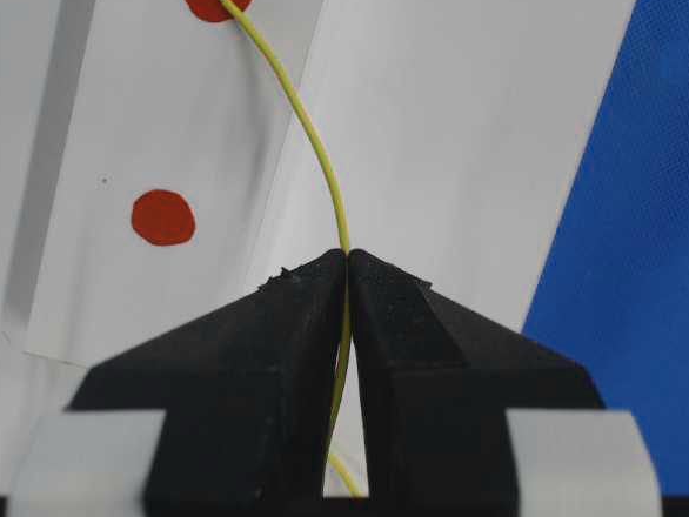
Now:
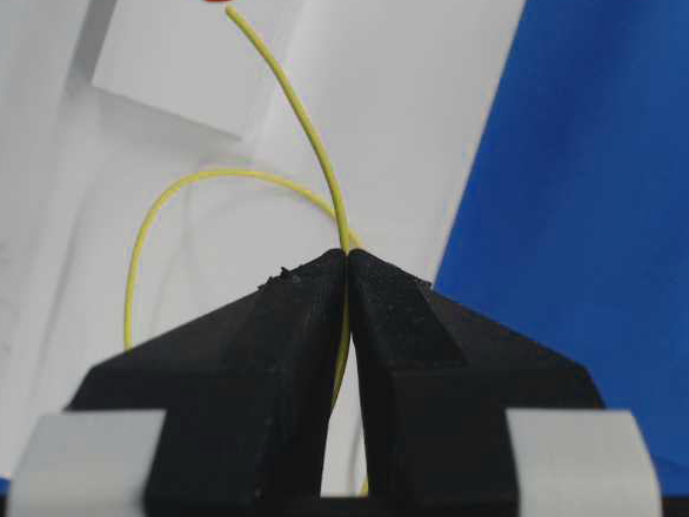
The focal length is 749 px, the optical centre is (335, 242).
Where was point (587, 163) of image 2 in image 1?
[655, 355]
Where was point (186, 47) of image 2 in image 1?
[136, 300]
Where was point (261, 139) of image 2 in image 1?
hidden
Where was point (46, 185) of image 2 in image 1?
out of view
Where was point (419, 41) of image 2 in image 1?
[439, 232]
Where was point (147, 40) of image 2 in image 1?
[86, 295]
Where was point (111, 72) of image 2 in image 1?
[45, 335]
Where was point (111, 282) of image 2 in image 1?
out of view
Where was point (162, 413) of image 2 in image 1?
on the gripper
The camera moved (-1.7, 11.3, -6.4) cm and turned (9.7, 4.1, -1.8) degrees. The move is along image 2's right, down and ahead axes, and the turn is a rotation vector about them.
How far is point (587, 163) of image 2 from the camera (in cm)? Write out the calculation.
Same point in image 1: (655, 355)
Lens distortion: small
With the camera's turn undone = (655, 355) rotated by (-9.7, -4.1, 1.8) degrees = (599, 494)
Shift in y = 494 - 163 = 331 px
Pixels from centre = 494 - 242 = 252 px
Depth = (focal length * move down - pixels from centre * move ahead) / shift = (749 * 11.3 - 252 * (-6.4)) / 331 = (8463.7 - (-1612.8)) / 331 = 10076.5 / 331 = 30.4 cm
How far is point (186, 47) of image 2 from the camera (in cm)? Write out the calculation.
Same point in image 1: (136, 300)
Lens distortion: small
With the camera's turn undone = (136, 300) rotated by (-9.7, -4.1, 1.8) degrees = (67, 426)
Shift in y = 426 - 47 = 379 px
Pixels from centre = 426 - 242 = 184 px
Depth = (focal length * move down - pixels from centre * move ahead) / shift = (749 * 11.3 - 184 * (-6.4)) / 379 = (8463.7 - (-1177.6)) / 379 = 9641.3 / 379 = 25.4 cm
